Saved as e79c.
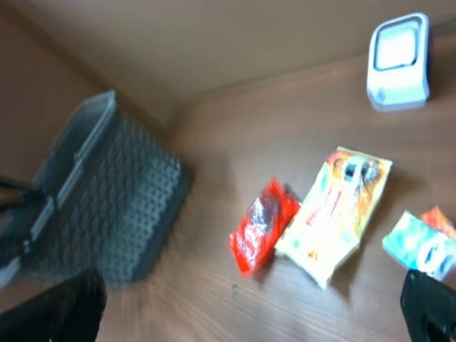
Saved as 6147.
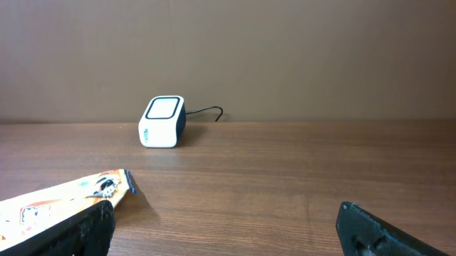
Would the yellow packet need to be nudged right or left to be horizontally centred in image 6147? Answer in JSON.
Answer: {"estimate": "right"}
